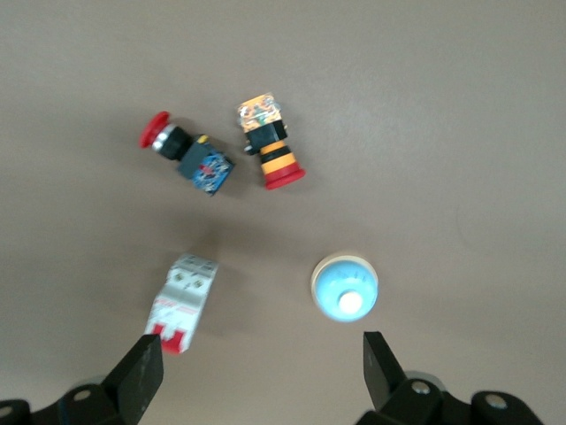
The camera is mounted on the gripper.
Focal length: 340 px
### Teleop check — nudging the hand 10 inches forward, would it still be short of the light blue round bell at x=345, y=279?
No

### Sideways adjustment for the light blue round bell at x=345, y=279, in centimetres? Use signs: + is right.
+6.7

